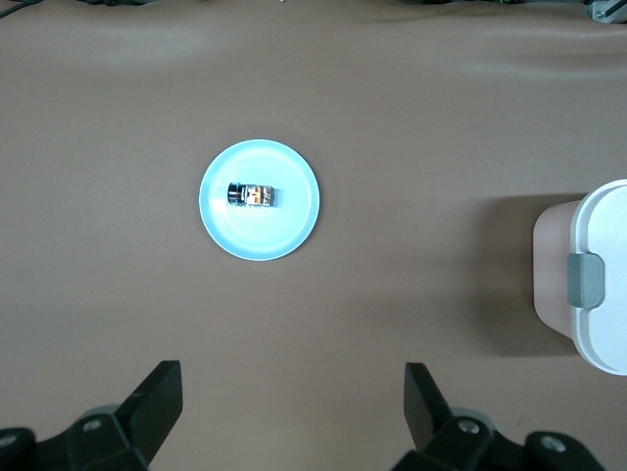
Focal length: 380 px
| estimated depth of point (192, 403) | 0.613 m |
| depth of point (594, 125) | 0.595 m |
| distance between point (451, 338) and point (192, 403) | 0.431 m |
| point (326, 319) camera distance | 0.607 m |
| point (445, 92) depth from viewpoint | 0.595 m |
